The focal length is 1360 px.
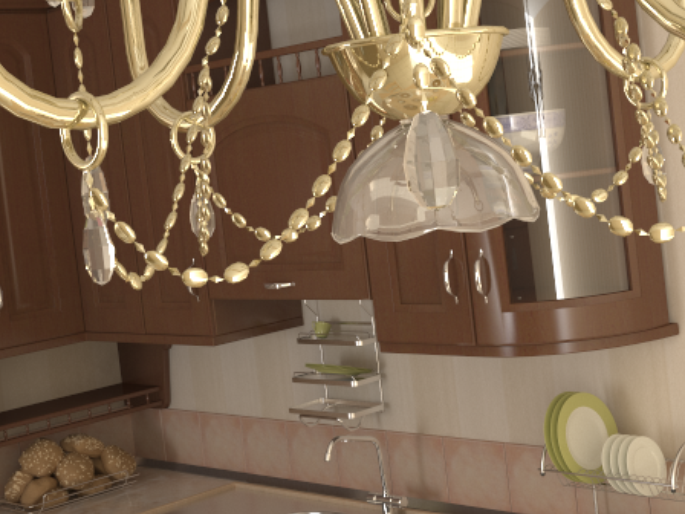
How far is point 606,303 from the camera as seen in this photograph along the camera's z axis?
8.91 feet

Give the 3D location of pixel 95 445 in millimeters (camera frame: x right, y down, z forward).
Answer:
(-715, 547, 4042)

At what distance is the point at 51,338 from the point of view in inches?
153

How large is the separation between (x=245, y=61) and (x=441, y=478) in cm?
274

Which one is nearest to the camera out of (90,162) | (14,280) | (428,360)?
(90,162)

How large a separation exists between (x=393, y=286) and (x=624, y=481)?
653mm

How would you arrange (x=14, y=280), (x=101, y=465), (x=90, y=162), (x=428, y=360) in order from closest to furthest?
(x=90, y=162)
(x=428, y=360)
(x=14, y=280)
(x=101, y=465)

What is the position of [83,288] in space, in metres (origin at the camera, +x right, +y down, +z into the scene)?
(-0.73, 0.09, 3.93)

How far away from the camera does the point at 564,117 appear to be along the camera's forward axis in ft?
8.84

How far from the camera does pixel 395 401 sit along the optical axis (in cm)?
348

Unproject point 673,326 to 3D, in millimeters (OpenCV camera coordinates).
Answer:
(688, 145, 2790)

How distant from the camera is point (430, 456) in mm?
3396

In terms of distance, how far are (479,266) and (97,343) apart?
1.90 m

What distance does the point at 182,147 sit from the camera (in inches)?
137

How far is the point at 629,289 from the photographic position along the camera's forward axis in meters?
2.74

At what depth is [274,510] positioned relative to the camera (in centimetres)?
358

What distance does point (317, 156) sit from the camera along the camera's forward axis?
3.11m

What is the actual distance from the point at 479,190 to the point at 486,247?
2170 mm

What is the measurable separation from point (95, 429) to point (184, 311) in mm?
899

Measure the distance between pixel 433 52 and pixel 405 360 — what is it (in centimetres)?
284

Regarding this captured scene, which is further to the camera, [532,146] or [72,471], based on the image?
[72,471]

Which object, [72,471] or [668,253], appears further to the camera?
[72,471]

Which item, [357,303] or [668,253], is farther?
[357,303]
